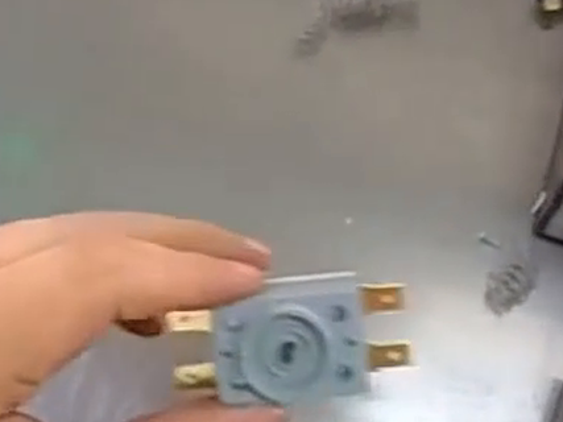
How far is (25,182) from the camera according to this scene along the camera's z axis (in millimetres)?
1231

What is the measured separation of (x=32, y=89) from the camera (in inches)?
47.92

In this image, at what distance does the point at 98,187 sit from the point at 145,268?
3.461ft

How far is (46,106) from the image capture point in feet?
4.011

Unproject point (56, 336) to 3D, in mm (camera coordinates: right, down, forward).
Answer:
(-45, 25, 192)

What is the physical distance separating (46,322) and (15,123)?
1086mm

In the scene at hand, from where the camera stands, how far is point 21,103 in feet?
3.991

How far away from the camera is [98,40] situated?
46.97 inches

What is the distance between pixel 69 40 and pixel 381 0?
872mm

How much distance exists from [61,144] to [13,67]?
11.6cm

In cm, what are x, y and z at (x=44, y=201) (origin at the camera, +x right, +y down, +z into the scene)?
(-31.0, -1.6, 123.2)

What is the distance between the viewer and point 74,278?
0.643ft

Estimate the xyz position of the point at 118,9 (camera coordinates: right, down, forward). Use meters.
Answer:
(-0.211, -0.260, 1.178)

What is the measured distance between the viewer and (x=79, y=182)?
123.3 cm

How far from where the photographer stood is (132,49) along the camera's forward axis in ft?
3.873

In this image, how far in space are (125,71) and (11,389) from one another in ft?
3.407

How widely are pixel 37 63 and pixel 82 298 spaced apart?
1.076 meters

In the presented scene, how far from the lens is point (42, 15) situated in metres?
1.185
